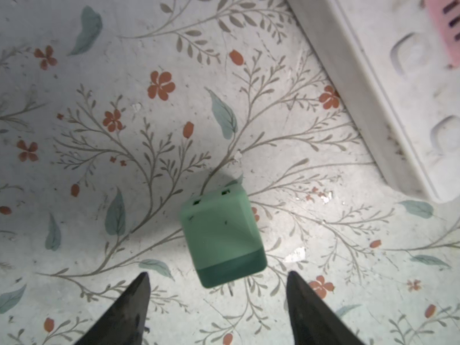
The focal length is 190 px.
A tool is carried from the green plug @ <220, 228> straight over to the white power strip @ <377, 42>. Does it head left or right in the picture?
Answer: right
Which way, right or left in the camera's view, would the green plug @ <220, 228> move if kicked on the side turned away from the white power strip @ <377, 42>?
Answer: right
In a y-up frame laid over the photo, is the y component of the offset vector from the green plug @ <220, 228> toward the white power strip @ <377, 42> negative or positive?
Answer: positive
